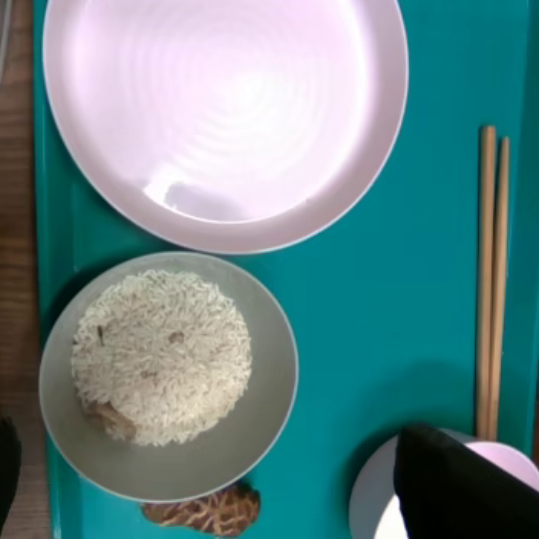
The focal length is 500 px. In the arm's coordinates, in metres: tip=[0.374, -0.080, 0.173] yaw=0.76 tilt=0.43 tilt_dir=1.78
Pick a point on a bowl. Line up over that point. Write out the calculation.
Bowl: at (175, 472)
Where the gripper would land: (130, 301)
Gap right in the picture ≈ 0.021 m
Gap up in the picture ≈ -0.088 m
Picture right, in the arm's axes = (cos(yaw), sin(yaw)) = (cos(0.76), sin(0.76)) = (0.725, 0.689)
Picture up, in the arm's axes = (-sin(yaw), cos(yaw)) = (-0.689, 0.725)
Move = gap right * picture right + gap up * picture up = 0.021 * (0.725, 0.689) + (-0.088) * (-0.689, 0.725) = (0.076, -0.049) m
Goal = tip + move = (0.374, -0.080) + (0.076, -0.049) = (0.450, -0.129) m
Distance to move = sqrt(0.076^2 + (-0.049)^2) = 0.090 m
Already lined up (within 0.02 m)? 0.090 >= 0.02, so no
